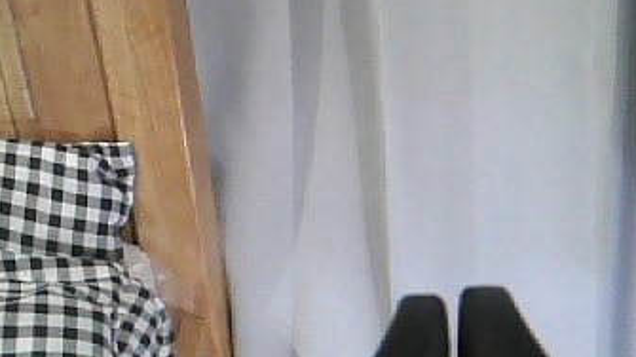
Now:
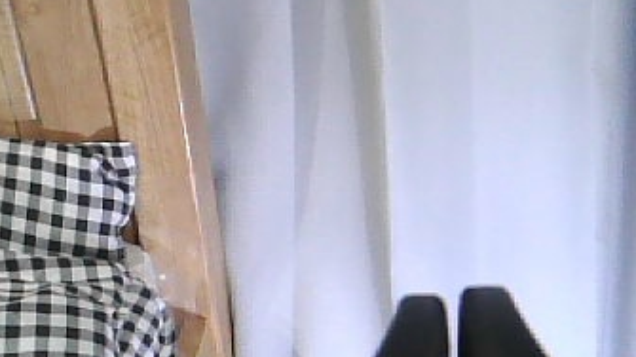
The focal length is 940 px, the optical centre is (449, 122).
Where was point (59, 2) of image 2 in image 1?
[58, 2]
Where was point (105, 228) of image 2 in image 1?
[103, 228]
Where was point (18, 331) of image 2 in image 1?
[15, 331]
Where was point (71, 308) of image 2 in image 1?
[69, 308]
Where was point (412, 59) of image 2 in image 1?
[411, 58]
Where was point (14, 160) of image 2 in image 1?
[12, 160]
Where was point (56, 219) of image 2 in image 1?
[54, 219]
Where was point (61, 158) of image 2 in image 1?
[59, 158]
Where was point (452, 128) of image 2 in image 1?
[451, 127]
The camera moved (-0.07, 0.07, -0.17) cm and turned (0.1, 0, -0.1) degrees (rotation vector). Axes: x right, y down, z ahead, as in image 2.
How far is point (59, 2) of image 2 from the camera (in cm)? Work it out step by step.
In image 1: (58, 2)
Lens distortion: small
Corrected for the turn = (58, 2) rotated by (-0.1, 0, 0.1) degrees = (58, 3)
Parallax in x = 58 - 59 = -1 px, too small to triangulate
Depth by eye ≈ 77.5 cm
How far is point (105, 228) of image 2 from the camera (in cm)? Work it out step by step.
In image 1: (103, 228)
Lens distortion: small
Corrected for the turn = (103, 228) rotated by (-0.1, 0, 0.1) degrees = (103, 229)
Parallax in x = 103 - 105 = -2 px, too small to triangulate
Depth by eye ≈ 82.3 cm
